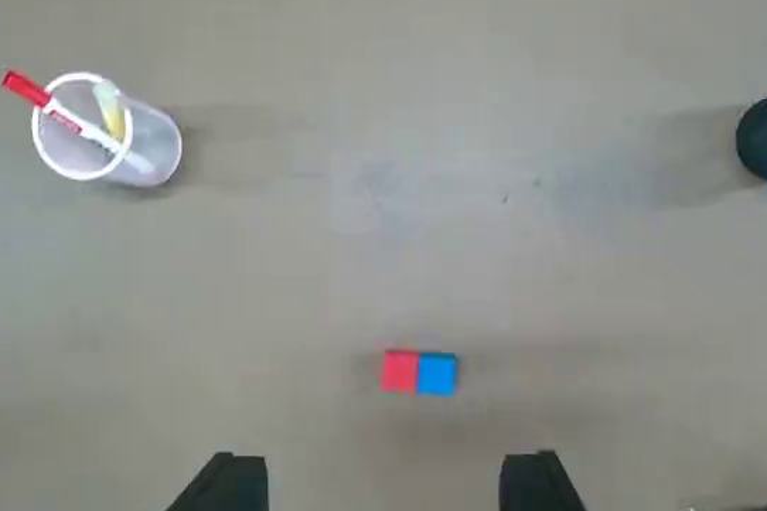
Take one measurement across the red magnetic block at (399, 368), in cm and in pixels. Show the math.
Actual span ≈ 3.9 cm
Opposite edges: (397, 391), (402, 351)
Span in pixels = √((402 − 397)² + (391 − 351)²) = 40 px
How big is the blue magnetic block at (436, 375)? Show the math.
Actual span ≈ 4.1 cm
Opposite edges: (435, 394), (438, 352)
Span in pixels = √((438 − 435)² + (394 − 352)²) = 42 px
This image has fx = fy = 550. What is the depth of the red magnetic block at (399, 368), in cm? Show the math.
Depth = focal length × actual span / span in pixels = 550 × 3.9 / 40 = 53.6 cm
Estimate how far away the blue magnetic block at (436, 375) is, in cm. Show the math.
Depth = focal length × actual span / span in pixels = 550 × 4.1 / 42 = 53.7 cm
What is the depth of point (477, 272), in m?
0.555
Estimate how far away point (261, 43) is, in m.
0.549
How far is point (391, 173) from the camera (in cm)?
55.2
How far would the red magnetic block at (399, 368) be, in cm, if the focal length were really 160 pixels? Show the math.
Depth = focal length × actual span / span in pixels = 160 × 3.9 / 40 = 15.6 cm
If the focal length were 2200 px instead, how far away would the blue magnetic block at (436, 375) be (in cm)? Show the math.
Depth = focal length × actual span / span in pixels = 2200 × 4.1 / 42 = 214.8 cm
